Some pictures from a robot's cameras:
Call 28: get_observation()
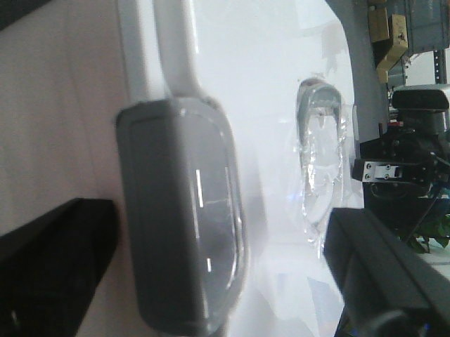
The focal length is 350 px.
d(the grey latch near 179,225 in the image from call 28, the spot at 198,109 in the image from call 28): 1.2 inches.
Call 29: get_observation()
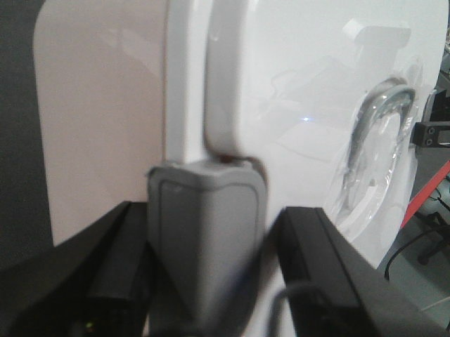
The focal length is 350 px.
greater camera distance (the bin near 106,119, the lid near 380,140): The lid.
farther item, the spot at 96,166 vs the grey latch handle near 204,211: The spot at 96,166.
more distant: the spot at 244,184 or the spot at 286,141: The spot at 286,141.
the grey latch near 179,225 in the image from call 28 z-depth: 3.4 inches.
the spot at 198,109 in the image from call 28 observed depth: 3.7 inches.
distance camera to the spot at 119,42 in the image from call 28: 3.7 inches.
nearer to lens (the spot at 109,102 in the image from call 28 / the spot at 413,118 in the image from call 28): The spot at 109,102 in the image from call 28.
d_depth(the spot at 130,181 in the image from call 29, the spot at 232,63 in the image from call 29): 1.1 inches.
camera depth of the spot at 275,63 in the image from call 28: 6.6 inches.
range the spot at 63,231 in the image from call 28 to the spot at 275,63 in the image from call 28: 4.8 inches.
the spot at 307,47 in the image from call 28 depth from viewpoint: 8.6 inches.
